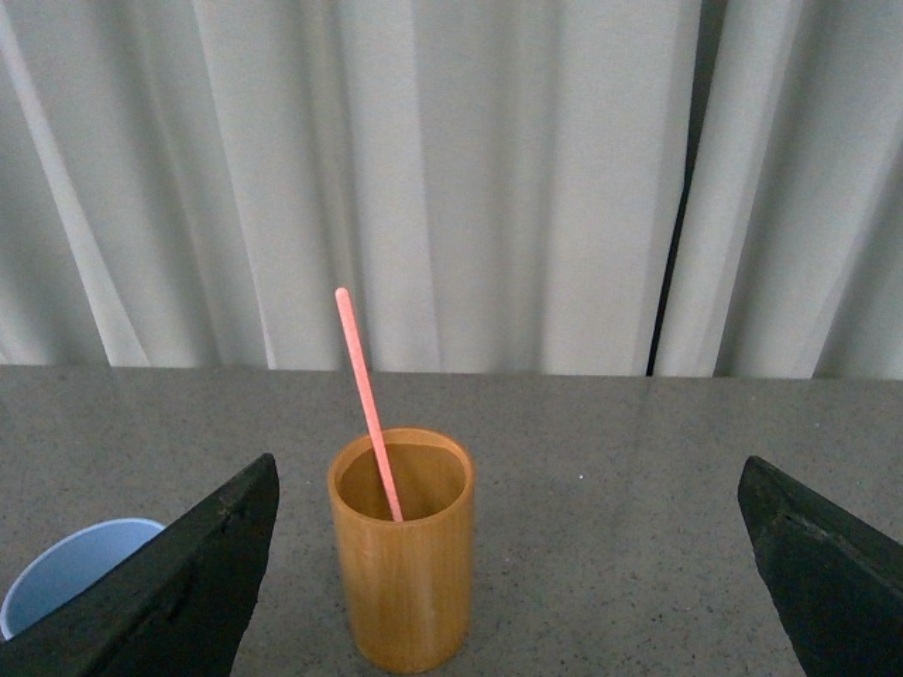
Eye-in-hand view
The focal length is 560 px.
side-to-side offset of the blue cup located at <82, 557> from fingertips
Measure in inches. Tell me briefly.
Approximately 8.3 inches to the left.
What's the z-distance of the blue cup located at <82, 557> from the camera? Measure in inches. Tell me briefly.
About 11.9 inches from the camera.
